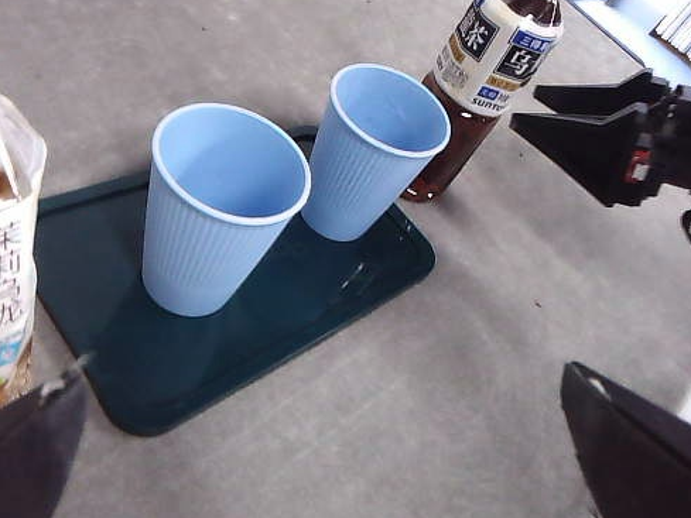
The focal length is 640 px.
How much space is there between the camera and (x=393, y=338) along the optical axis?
436 millimetres

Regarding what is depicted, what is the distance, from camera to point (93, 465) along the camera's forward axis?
31.9cm

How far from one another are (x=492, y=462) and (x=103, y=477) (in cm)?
23.0

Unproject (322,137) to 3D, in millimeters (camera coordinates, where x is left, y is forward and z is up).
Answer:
(14, 403, 77)

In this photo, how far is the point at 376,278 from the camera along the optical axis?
0.455m

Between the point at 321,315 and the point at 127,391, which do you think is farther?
the point at 321,315

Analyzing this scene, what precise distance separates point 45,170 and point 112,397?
0.530ft

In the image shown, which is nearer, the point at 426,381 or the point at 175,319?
the point at 175,319

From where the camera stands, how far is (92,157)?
1.387ft

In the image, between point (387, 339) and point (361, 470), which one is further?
point (387, 339)

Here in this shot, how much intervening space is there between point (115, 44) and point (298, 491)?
362 mm

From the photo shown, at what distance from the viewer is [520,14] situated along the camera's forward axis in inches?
15.95

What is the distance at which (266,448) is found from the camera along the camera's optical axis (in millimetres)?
358

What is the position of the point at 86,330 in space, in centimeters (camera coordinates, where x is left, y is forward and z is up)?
(14.2, 35.1, -4.0)

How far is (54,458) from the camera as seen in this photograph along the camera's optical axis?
0.359 ft

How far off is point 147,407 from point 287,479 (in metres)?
0.085

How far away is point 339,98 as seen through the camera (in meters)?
0.408

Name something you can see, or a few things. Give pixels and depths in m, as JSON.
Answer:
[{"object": "dark bottle", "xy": [491, 67], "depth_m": 0.428}]
